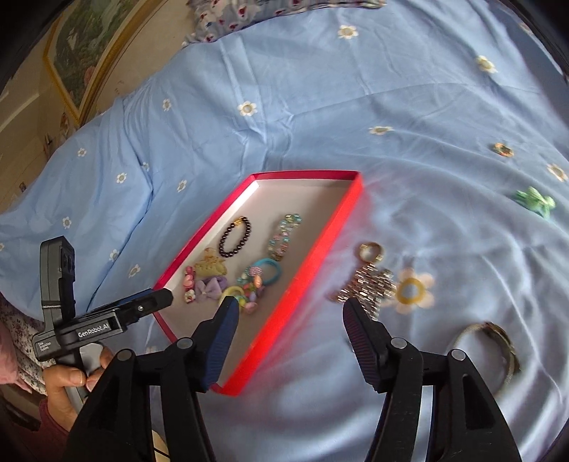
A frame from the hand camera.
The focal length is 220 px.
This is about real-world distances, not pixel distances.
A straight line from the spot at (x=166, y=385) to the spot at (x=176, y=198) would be 26 in long.
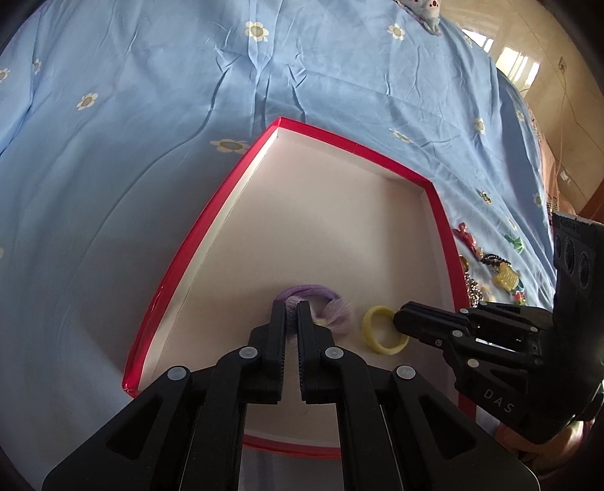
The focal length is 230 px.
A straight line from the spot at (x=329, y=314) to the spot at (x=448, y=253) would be 6 in long.
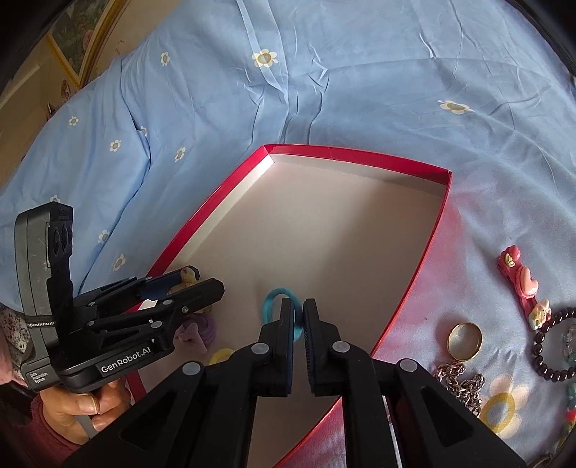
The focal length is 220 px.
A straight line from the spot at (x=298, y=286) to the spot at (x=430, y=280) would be 4 in long.
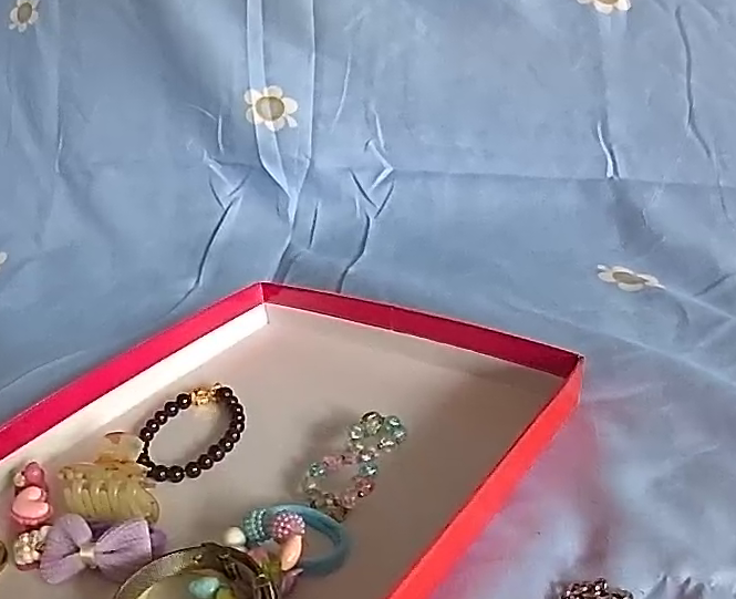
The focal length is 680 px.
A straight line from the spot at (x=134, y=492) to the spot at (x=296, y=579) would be 3 in long.
